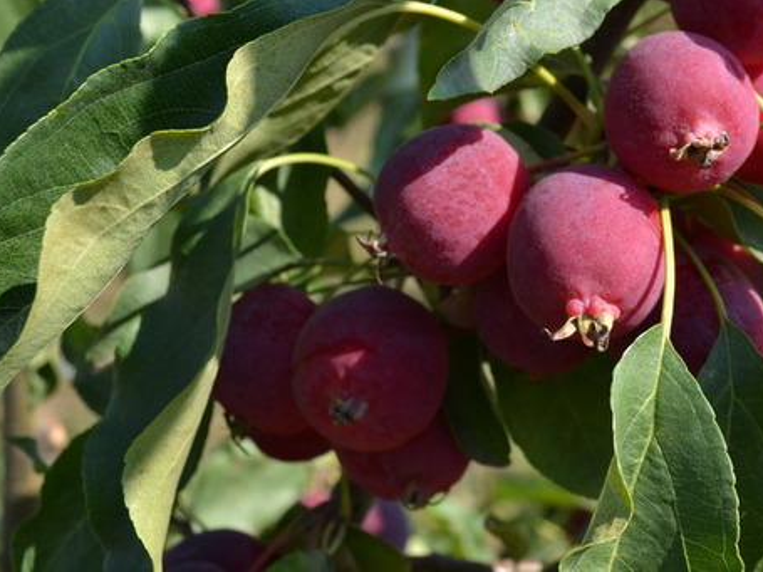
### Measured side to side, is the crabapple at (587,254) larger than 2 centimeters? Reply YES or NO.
YES

